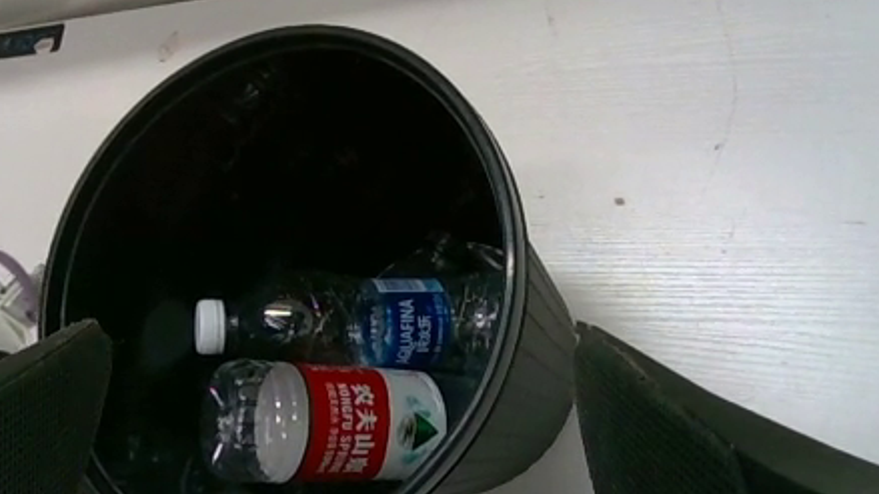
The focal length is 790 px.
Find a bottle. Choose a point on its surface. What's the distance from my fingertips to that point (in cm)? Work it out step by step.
Where the fingertips would meet: at (337, 341), depth ≈ 14.9 cm
Bottle: at (279, 421), depth ≈ 39.2 cm
Ahead = object depth − fingertip depth = 39.2 − 14.9 = 24.3 cm
Right of the fingertips ≈ -3.9 cm
Down from the fingertips ≈ 6.7 cm
Distance = √(ahead² + right² + down²) = √(24.3² + (-3.9)² + 6.7²) = 25.5 cm
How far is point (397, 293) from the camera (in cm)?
47.2
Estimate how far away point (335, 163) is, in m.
0.462
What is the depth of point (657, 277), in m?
0.527
